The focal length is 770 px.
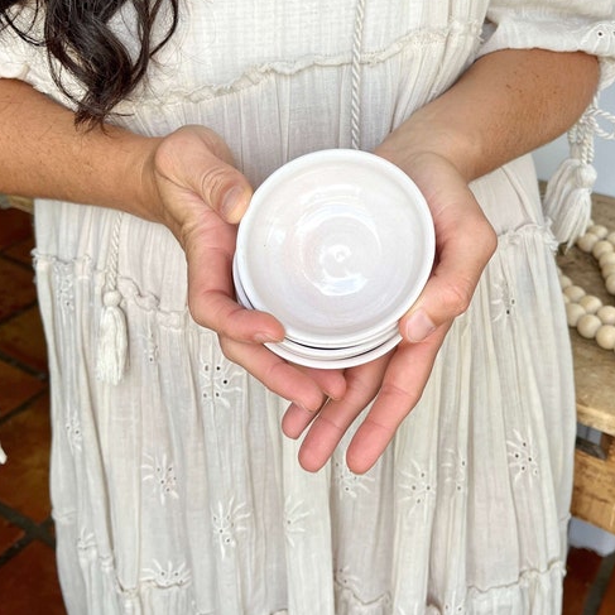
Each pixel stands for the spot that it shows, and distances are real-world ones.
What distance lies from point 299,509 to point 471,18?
451 mm

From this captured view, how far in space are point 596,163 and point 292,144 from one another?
2.47 ft

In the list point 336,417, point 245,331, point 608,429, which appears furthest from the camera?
point 608,429

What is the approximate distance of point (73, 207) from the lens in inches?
28.5

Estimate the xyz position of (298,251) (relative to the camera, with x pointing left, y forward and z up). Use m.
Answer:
(0.01, 0.53, 0.04)

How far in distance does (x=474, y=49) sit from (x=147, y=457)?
0.48 meters

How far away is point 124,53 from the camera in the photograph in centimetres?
56

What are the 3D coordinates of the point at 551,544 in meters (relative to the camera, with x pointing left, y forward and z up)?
(-0.25, 0.78, -0.24)

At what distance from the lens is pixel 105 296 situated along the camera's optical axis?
0.68 m

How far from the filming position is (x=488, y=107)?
630 mm

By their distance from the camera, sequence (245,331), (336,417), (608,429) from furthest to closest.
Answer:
(608,429), (336,417), (245,331)

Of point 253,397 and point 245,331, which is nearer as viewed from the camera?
point 245,331

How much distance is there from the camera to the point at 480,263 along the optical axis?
513mm

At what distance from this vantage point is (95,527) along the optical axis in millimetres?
803

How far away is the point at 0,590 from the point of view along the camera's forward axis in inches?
54.4

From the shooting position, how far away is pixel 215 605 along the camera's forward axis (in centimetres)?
77

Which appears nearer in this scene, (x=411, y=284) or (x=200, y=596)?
(x=411, y=284)

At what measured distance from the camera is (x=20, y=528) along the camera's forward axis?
1489 mm

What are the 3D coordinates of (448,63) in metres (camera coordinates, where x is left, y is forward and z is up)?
(-0.12, 0.66, 0.21)

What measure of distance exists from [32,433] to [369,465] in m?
1.31

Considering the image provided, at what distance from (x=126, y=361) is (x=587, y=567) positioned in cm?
98

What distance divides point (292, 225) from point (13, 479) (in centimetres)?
127
